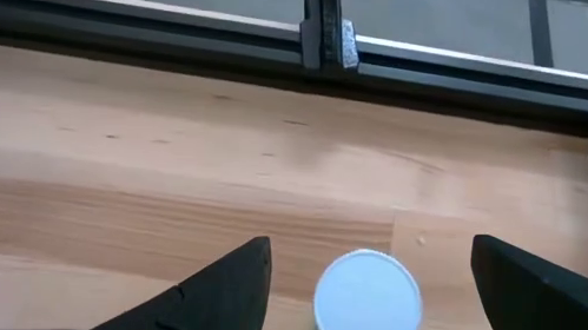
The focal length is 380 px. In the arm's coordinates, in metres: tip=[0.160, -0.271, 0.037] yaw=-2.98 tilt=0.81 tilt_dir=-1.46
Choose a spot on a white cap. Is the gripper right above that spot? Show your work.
White cap: at (369, 302)
Spot straight below the gripper: (361, 283)
Offset right in the image ≈ -0.004 m
Offset up in the image ≈ -0.017 m
Image right, in the arm's axes = (cos(yaw), sin(yaw)) = (cos(-2.98), sin(-2.98)) = (-0.987, -0.161)
Image up, in the arm's axes = (-sin(yaw), cos(yaw)) = (0.161, -0.987)
Move = offset right * image right + offset up * image up = -0.004 * (-0.987, -0.161) + (-0.017) * (0.161, -0.987) = (0.001, 0.017) m
Target = tip + move = (0.160, -0.271) + (0.001, 0.017) = (0.161, -0.254) m
Length of the move = sqrt(0.001^2 + 0.017^2) = 0.017 m
Lined up (within 0.02 m)? 0.017 < 0.02, so yes
